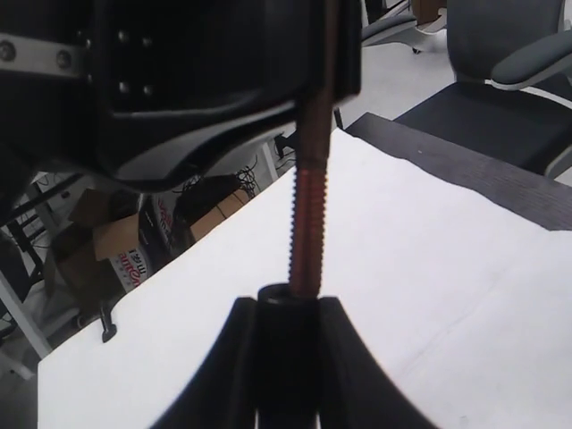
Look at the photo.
The spot at (535, 367) and the black sleeve at (286, 299) are 29.8 cm apart.
The distance from the camera to the black sleeve at (286, 299) is 10.3 cm.
The distance from the camera to the spot at (83, 103) is 12.0 cm.
The straight-line distance between the spot at (83, 103) and the spot at (487, 193) is 45.6 cm.
The distance between the lens and the spot at (340, 335) is 9.8 cm.
In the comparison between the spot at (234, 21) and the spot at (535, 367), the closer to the camera is the spot at (234, 21).
